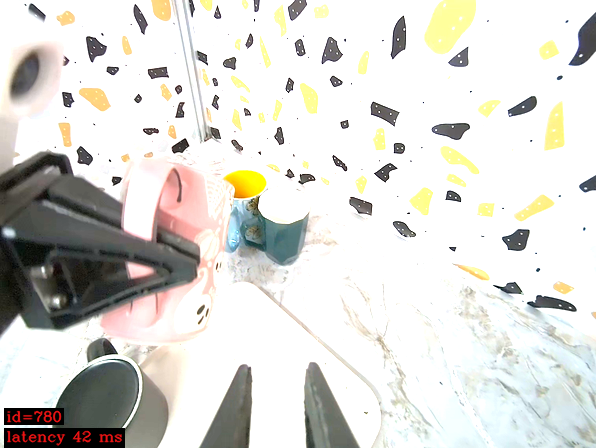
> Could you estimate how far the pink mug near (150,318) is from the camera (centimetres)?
16.6 centimeters
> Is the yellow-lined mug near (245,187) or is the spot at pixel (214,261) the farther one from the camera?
the yellow-lined mug near (245,187)
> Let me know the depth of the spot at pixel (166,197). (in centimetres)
16.0 centimeters
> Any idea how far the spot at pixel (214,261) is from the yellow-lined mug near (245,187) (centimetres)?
31.9 centimeters
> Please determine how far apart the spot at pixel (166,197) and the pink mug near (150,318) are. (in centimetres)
7.5 centimeters
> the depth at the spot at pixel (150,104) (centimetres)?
66.8 centimeters
